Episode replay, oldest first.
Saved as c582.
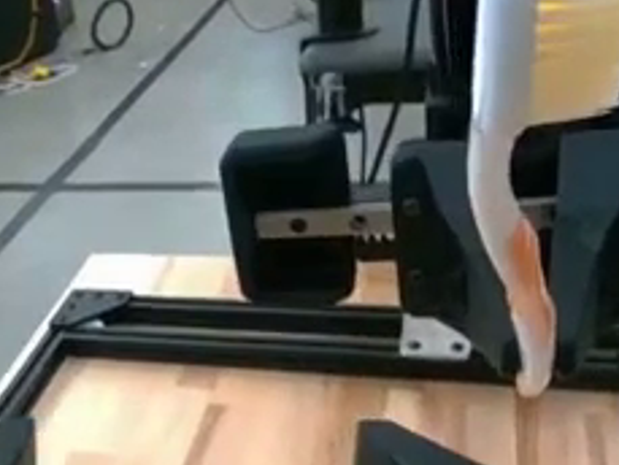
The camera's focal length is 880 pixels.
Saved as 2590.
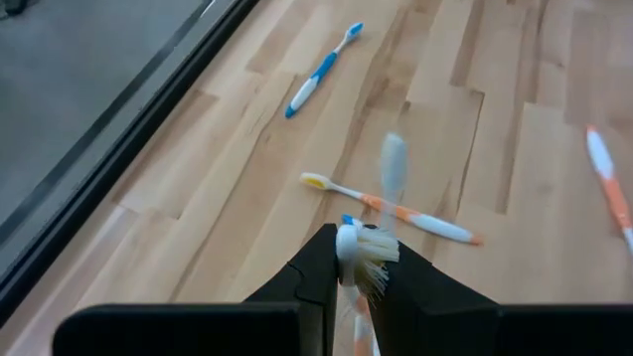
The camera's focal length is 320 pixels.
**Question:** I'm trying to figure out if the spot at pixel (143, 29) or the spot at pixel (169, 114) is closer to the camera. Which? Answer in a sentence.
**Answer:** For the spot at pixel (143, 29) versus the spot at pixel (169, 114), closer to the camera is the spot at pixel (169, 114).

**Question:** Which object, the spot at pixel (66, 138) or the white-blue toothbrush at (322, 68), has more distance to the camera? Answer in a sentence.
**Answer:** Seen from the camera, of the spot at pixel (66, 138) and the white-blue toothbrush at (322, 68) the further one is the spot at pixel (66, 138).

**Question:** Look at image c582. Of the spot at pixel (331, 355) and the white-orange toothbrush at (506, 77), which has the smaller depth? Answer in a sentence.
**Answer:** Of the spot at pixel (331, 355) and the white-orange toothbrush at (506, 77), the camera is closer to the white-orange toothbrush at (506, 77).

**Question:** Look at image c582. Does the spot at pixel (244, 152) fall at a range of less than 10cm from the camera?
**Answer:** No.

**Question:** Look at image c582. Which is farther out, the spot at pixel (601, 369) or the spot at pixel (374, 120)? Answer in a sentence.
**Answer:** Seen from the camera, of the spot at pixel (601, 369) and the spot at pixel (374, 120) the further one is the spot at pixel (374, 120).

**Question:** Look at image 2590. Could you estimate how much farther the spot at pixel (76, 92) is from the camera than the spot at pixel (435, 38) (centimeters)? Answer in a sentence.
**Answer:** The distance from the camera to the spot at pixel (76, 92) exceeds that to the spot at pixel (435, 38) by 124.4cm.

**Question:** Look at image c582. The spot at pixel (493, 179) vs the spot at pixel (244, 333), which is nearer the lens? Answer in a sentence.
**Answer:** Between the spot at pixel (493, 179) and the spot at pixel (244, 333), the lens is nearest to the spot at pixel (493, 179).

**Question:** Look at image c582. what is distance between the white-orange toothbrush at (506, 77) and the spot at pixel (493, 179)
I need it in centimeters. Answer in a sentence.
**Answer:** A straight line from the white-orange toothbrush at (506, 77) to the spot at pixel (493, 179) would be 3.1cm long.

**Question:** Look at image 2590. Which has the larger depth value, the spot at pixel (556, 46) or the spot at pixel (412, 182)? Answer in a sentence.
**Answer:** In terms of distance to the camera, between the spot at pixel (556, 46) and the spot at pixel (412, 182) the larger belongs to the spot at pixel (556, 46).

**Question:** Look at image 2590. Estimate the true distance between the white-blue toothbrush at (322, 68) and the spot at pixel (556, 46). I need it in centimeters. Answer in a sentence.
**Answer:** The distance from the white-blue toothbrush at (322, 68) to the spot at pixel (556, 46) is 30.6cm.

